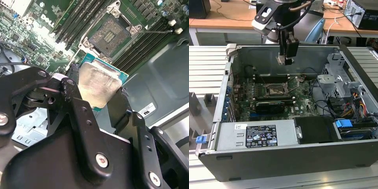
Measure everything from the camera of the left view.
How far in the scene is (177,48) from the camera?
0.276 meters

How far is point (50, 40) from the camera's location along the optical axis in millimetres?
285

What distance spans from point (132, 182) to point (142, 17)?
269 mm

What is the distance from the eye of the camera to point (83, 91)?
14.9 centimetres

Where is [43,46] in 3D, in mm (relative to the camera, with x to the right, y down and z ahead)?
(-98, -92, 291)

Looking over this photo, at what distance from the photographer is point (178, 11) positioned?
0.265 m

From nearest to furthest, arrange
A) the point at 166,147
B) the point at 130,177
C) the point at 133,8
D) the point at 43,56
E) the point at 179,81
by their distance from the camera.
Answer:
the point at 130,177
the point at 166,147
the point at 179,81
the point at 133,8
the point at 43,56

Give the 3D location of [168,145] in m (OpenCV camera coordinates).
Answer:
(0.048, 0.033, 0.103)

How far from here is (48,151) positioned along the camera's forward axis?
0.201 feet

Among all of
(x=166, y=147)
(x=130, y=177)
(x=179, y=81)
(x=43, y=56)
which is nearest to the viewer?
(x=130, y=177)

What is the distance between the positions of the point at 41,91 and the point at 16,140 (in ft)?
0.918

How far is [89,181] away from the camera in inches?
2.32

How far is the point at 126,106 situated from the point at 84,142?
7.3cm

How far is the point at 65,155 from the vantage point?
64mm

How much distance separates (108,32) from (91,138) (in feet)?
0.807

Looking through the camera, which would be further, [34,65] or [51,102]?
[34,65]

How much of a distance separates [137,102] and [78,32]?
0.162 meters

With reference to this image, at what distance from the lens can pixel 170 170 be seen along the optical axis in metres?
0.095

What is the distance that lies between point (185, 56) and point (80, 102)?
0.752 ft

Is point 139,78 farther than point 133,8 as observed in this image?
Yes

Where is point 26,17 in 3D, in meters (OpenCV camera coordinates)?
(-0.117, -0.133, 0.260)

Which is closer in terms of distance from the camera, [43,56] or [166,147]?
[166,147]

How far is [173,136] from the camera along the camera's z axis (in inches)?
14.45
